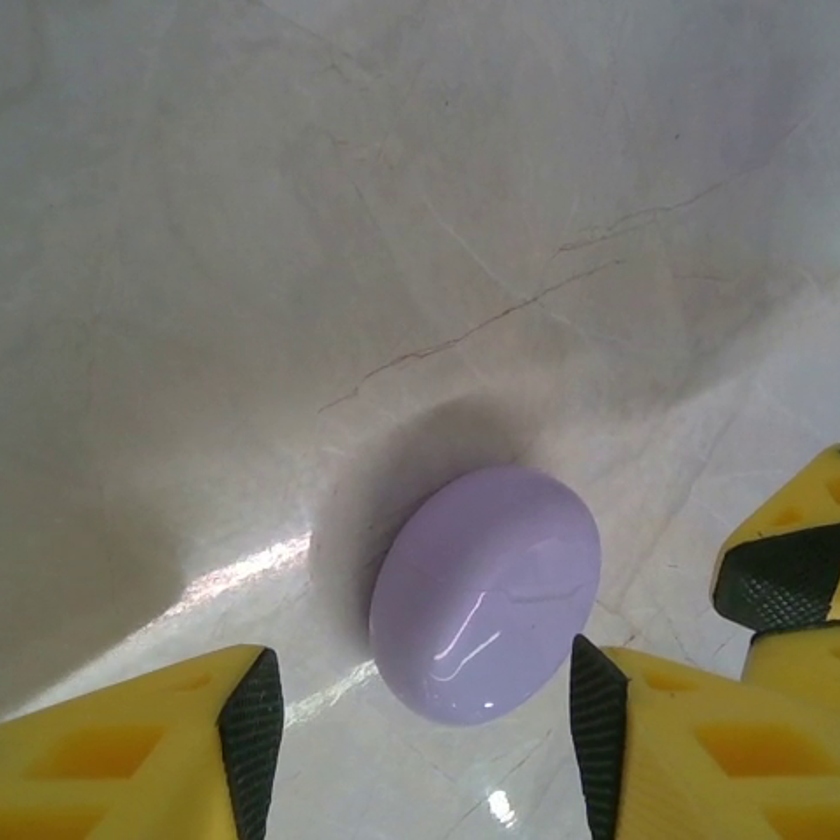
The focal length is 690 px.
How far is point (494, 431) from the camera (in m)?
0.13
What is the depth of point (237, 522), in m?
0.10
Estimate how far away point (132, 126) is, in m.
0.08
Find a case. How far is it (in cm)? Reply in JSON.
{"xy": [485, 594], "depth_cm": 11.1}
